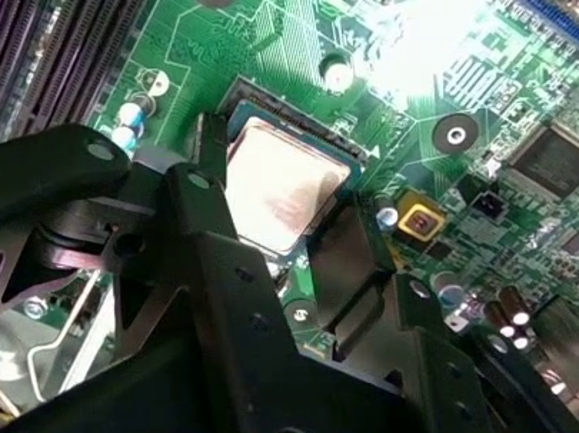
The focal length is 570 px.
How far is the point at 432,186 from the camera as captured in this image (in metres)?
0.17

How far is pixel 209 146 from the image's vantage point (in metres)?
0.13

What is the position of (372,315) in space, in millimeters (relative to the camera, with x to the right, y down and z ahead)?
(18, 21, 123)

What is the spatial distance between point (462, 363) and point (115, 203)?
0.07 meters

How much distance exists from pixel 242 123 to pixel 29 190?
0.220 feet

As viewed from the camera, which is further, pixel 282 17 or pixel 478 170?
pixel 478 170

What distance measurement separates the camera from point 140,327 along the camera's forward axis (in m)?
0.10

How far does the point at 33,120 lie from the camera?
5.63 inches

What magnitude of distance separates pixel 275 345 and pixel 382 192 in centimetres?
9.7

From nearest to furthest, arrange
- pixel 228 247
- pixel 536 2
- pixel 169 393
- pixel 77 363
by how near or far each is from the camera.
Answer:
pixel 169 393 < pixel 228 247 < pixel 536 2 < pixel 77 363

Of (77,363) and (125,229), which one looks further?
(77,363)

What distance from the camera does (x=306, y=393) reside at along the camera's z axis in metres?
0.07

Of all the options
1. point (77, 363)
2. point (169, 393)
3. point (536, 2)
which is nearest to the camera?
point (169, 393)

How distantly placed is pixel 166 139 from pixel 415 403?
0.10m

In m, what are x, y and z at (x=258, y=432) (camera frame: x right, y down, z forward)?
(-0.004, 0.024, 0.063)

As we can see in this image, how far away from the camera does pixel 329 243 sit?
0.503ft

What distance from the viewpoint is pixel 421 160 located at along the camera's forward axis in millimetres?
162

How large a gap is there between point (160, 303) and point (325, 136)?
0.08 metres

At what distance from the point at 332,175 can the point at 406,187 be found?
27mm

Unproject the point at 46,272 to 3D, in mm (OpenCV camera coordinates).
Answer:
(-44, 10, 98)

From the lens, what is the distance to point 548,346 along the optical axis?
0.605 feet

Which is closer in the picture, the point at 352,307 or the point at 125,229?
the point at 125,229

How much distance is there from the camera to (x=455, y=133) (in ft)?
0.52
